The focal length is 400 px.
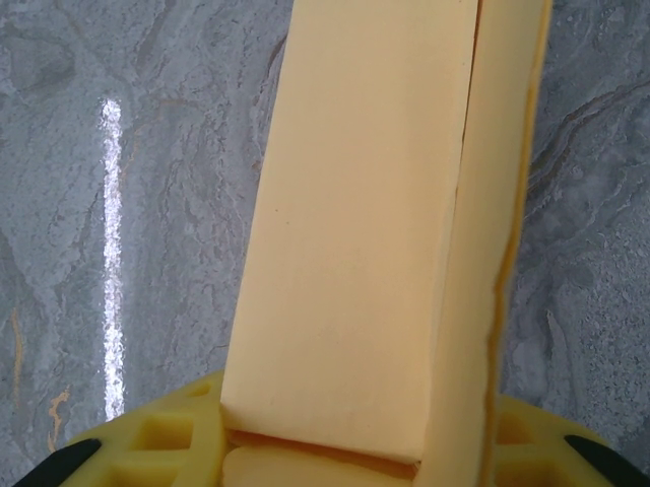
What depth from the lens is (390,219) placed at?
0.07 meters

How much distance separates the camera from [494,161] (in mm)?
74

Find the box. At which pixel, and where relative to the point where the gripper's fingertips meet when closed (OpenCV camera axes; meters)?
(355, 223), offset (0.004, -0.039, -0.020)

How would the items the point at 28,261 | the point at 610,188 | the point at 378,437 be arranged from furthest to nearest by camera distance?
the point at 610,188, the point at 28,261, the point at 378,437

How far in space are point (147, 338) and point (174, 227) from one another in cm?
4.9

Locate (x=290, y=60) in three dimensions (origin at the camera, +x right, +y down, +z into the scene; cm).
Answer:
(-0.7, -3.7, 8.0)

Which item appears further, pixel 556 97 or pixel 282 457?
pixel 556 97

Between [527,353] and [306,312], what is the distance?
0.487ft

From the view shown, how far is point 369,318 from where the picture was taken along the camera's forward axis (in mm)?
71

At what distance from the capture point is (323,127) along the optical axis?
0.08 meters

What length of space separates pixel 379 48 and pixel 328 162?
2.5cm

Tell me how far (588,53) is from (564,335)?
143mm

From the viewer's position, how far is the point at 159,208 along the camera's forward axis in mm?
176

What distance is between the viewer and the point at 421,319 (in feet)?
0.23

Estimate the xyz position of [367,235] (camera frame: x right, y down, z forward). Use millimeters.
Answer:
(7, -1, 73)

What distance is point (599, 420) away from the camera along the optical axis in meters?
0.18

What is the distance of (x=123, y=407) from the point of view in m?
0.17

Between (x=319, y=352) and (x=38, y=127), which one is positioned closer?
(x=319, y=352)
